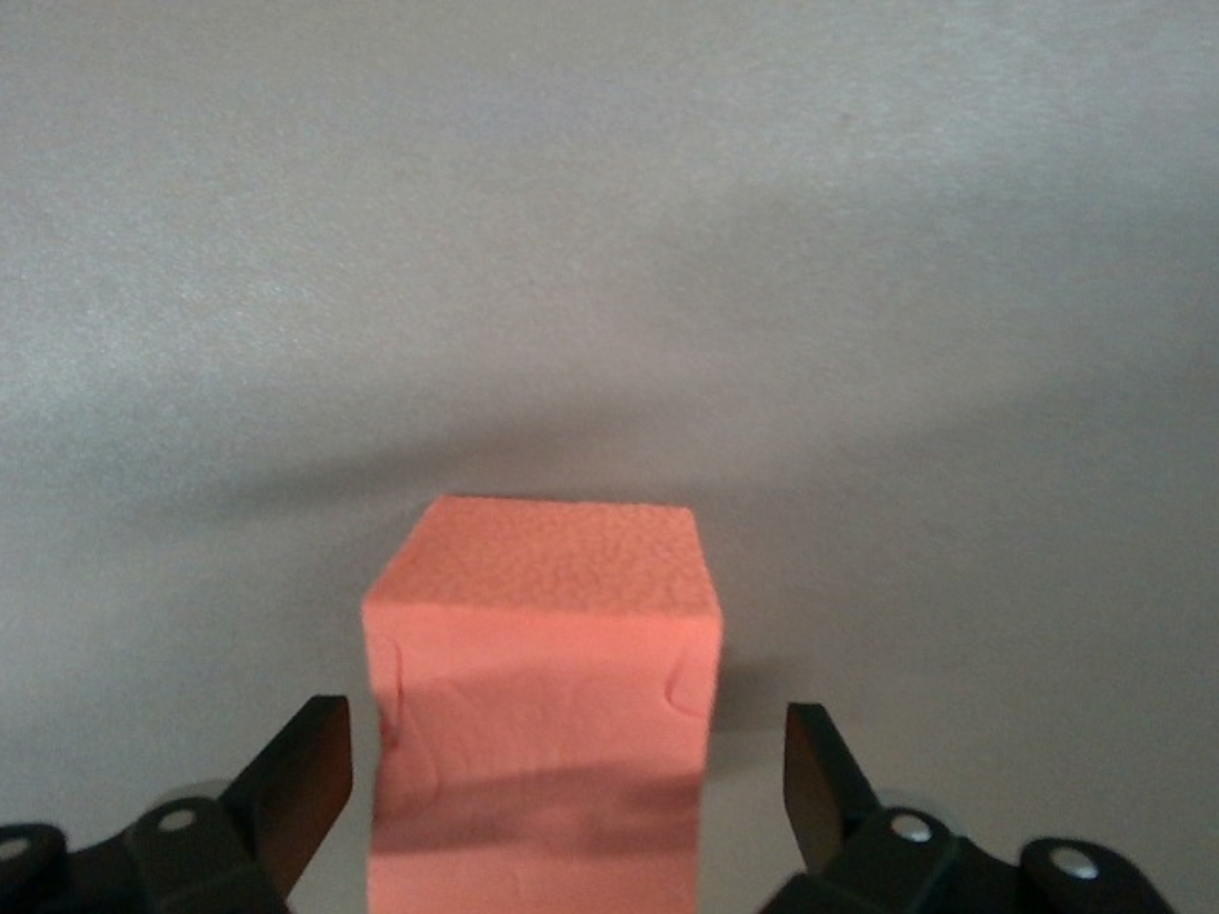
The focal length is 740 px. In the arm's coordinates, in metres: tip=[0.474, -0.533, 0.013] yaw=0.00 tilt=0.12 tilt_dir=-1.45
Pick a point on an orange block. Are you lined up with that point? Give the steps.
Orange block: pixel (543, 724)
Where the gripper would land: (569, 744)
Error right in the picture ≈ -0.001 m
Error up in the picture ≈ 0.028 m
Picture right, in the arm's axes = (cos(yaw), sin(yaw)) = (cos(0.00), sin(0.00)) = (1.000, 0.000)
Picture up, in the arm's axes = (-sin(yaw), cos(yaw)) = (0.000, 1.000)
Move = error right * picture right + error up * picture up = -0.001 * (1.000, 0.000) + 0.028 * (0.000, 1.000) = (-0.001, 0.028) m
New position = tip + move = (0.474, -0.533) + (-0.001, 0.028) = (0.473, -0.505) m
Length of the move = sqrt((-0.001)^2 + 0.028^2) = 0.028 m
Lined up (within 0.02 m)? 0.028 >= 0.02, so no
